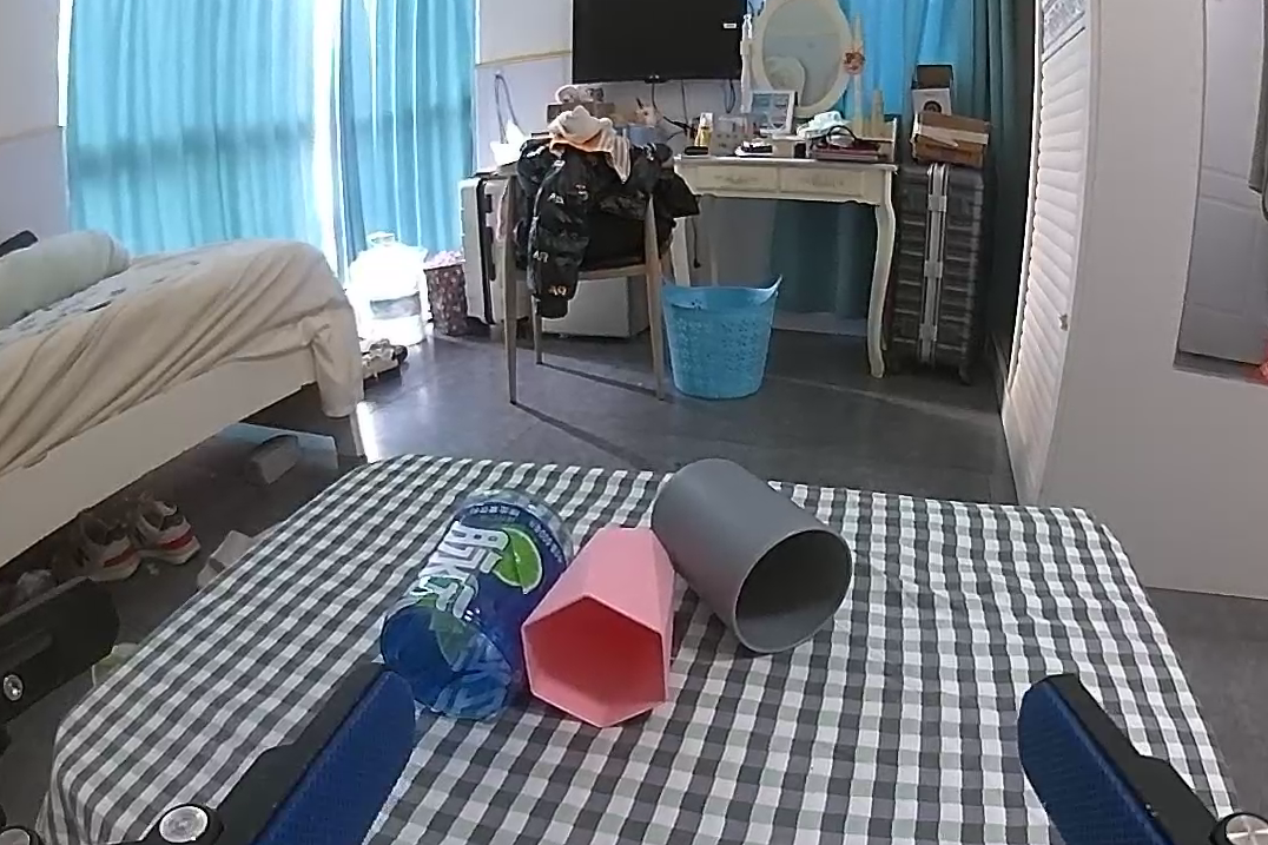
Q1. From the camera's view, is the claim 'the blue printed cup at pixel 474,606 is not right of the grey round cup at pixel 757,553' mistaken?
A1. No

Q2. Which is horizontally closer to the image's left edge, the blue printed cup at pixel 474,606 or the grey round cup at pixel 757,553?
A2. The blue printed cup

